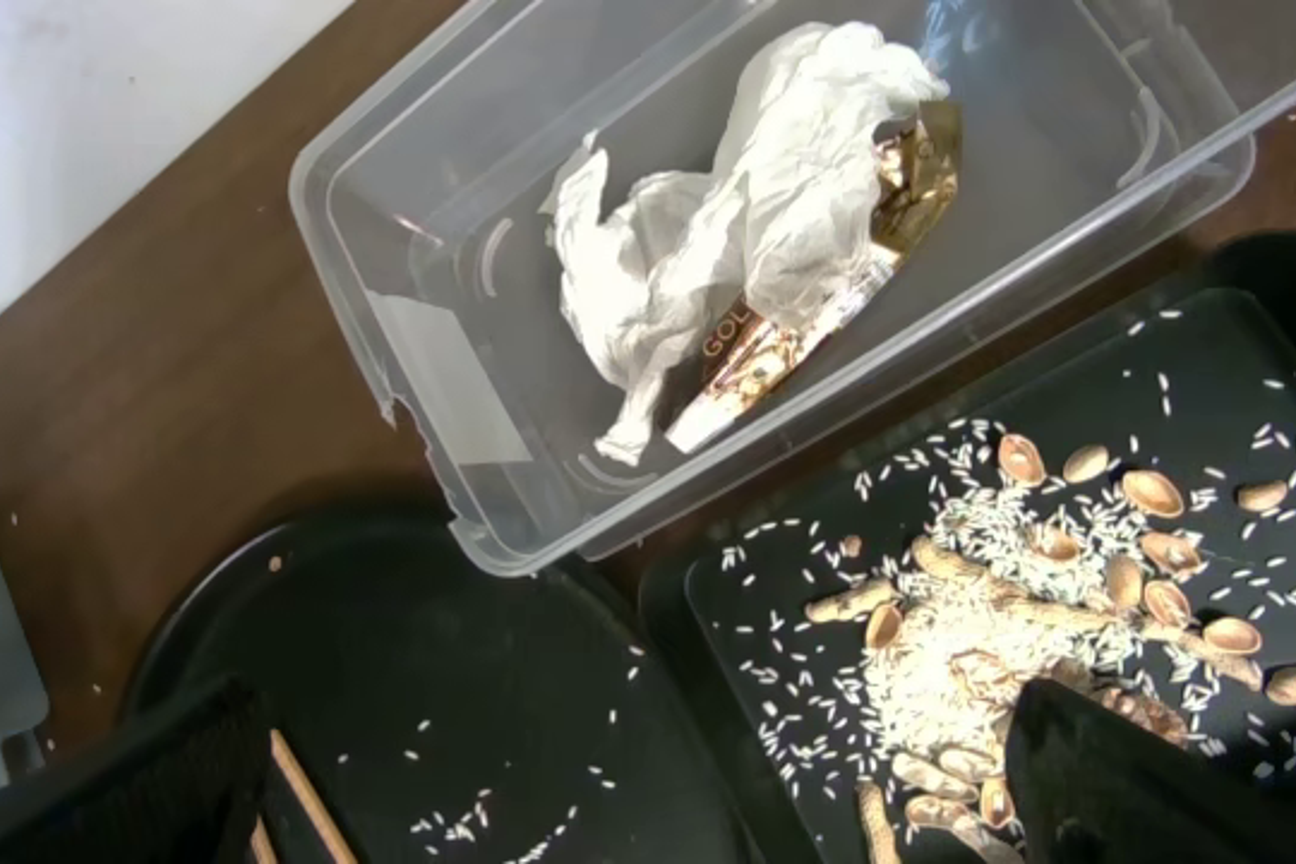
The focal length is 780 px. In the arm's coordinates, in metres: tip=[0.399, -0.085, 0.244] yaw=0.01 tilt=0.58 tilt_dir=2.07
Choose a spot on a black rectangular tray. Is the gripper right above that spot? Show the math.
Black rectangular tray: at (1273, 315)
Where the gripper would land: (809, 557)
Gap right in the picture ≈ 0.169 m
Gap up in the picture ≈ 0.093 m
Picture right, in the arm's axes = (cos(yaw), sin(yaw)) = (cos(0.01), sin(0.01)) = (1.000, 0.010)
Picture up, in the arm's axes = (-sin(yaw), cos(yaw)) = (-0.010, 1.000)
Move = gap right × picture right + gap up × picture up = 0.169 × (1.000, 0.010) + 0.093 × (-0.010, 1.000) = (0.168, 0.095) m
Goal = tip + move = (0.399, -0.085) + (0.168, 0.095) = (0.567, 0.010) m
Distance to move = √(0.168² + 0.095²) = 0.193 m
Lined up (within 0.02 m)? 0.193 ≥ 0.02, so no
